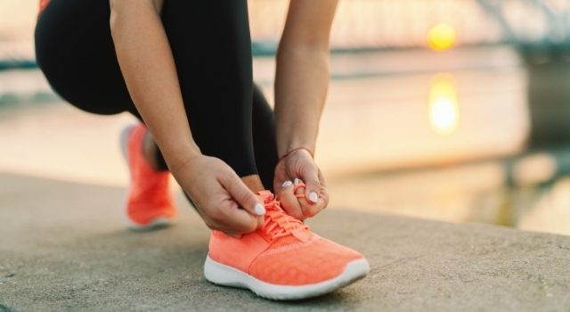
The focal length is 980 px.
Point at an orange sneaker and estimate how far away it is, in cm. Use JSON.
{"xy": [282, 259], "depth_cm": 136.5}
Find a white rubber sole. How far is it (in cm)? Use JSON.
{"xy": [282, 291], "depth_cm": 135.0}
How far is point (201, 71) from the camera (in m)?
1.44
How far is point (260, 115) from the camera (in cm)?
171.8
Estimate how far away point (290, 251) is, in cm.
137.5
